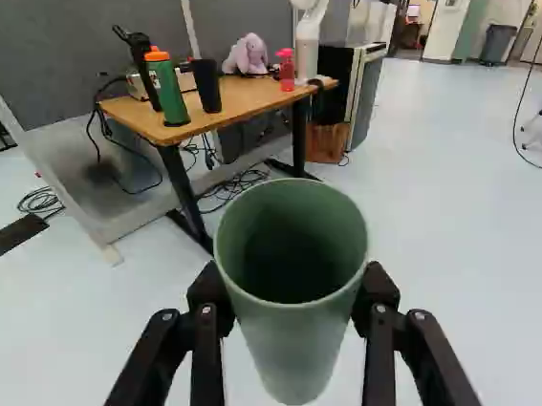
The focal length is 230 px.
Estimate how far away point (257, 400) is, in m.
0.667
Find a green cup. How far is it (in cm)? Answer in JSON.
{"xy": [292, 358], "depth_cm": 12.1}
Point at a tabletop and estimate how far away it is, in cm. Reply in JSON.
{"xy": [231, 107], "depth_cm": 92.9}
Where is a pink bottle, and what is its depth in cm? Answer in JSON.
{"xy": [286, 72], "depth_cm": 106.1}
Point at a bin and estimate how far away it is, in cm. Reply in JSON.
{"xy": [497, 43], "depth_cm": 572.2}
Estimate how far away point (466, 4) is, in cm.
527.9
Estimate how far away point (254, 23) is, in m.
1.423
